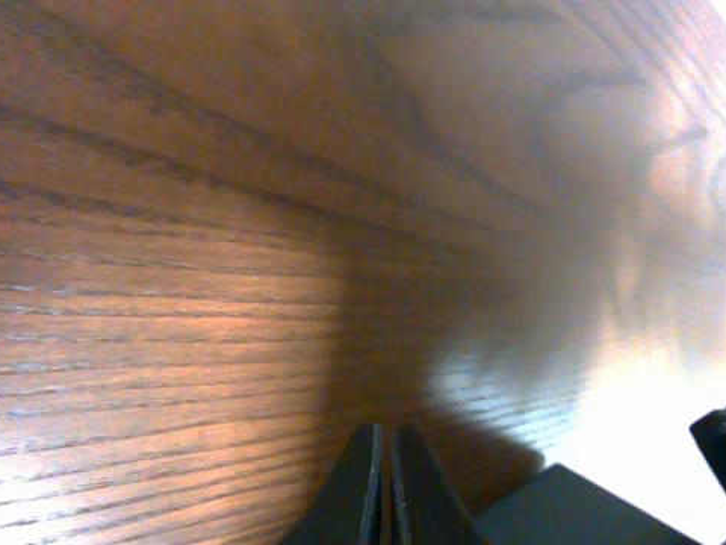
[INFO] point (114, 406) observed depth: 0.120 m
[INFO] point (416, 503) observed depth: 0.063 m
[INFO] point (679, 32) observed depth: 0.263 m
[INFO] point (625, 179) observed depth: 0.260 m
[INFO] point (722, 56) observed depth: 0.309 m
